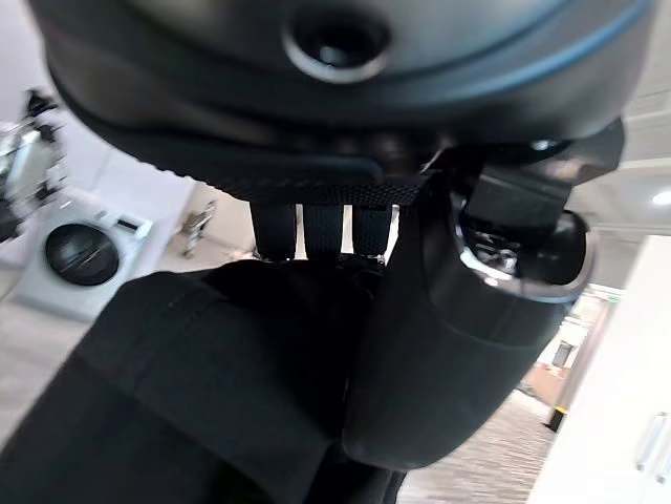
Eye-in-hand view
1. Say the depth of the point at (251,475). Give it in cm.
Around 9 cm.
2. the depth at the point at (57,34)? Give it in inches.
2 in from the camera.
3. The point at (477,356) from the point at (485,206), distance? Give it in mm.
Best guess: 36 mm.
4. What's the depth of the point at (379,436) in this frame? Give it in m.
It's roughly 0.09 m from the lens.
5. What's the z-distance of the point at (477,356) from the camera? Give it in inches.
3 in or so.
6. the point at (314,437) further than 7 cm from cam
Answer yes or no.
yes
